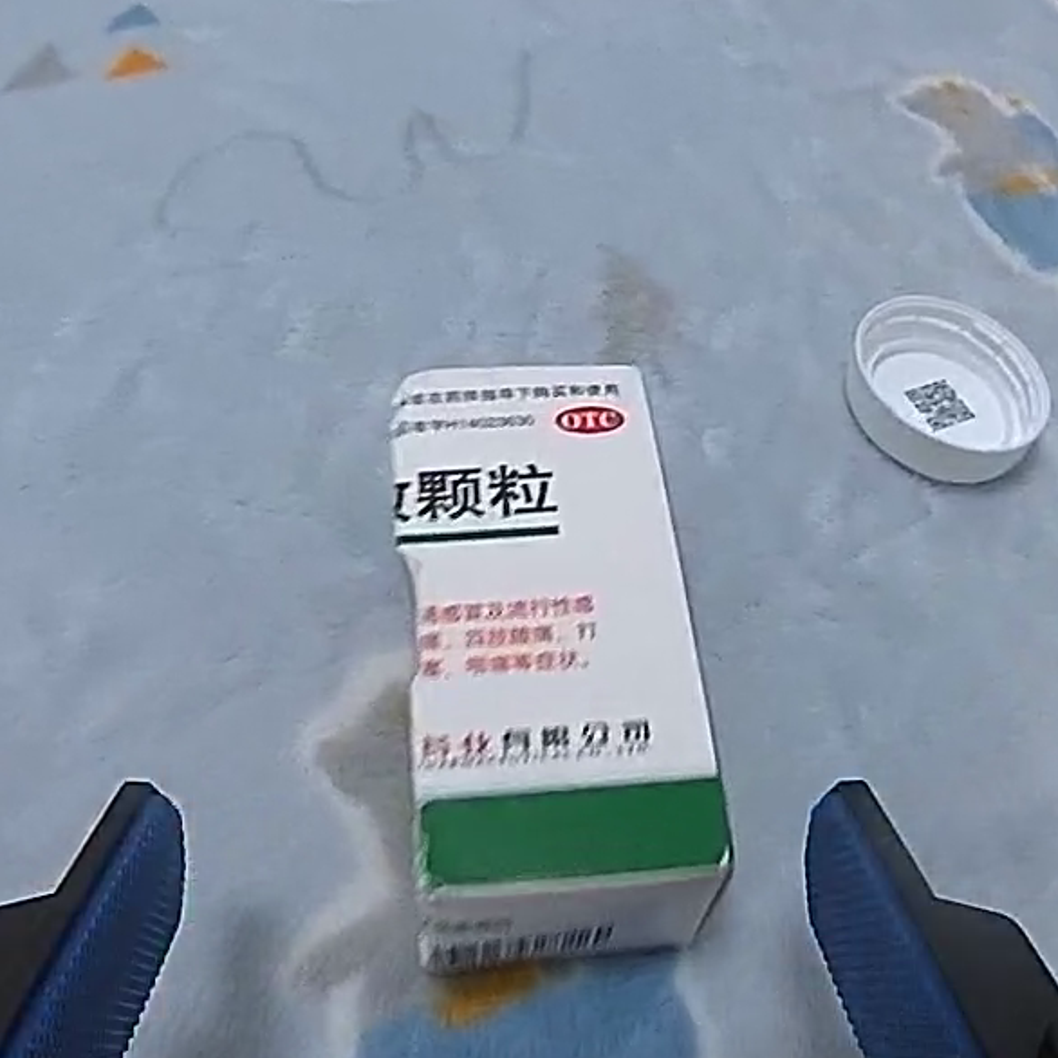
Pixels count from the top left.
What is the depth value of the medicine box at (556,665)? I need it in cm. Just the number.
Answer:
13.3
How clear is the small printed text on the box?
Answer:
The small text is rather blurry and hard to read, while the larger characters are clear.
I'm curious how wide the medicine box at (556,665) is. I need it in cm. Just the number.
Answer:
3.5
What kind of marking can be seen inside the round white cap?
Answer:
There is a square black-and-white code, like a QR code, inside the cap.
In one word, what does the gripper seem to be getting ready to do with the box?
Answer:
Grasping
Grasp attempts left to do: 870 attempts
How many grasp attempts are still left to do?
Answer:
There are 870 attempts left to do.
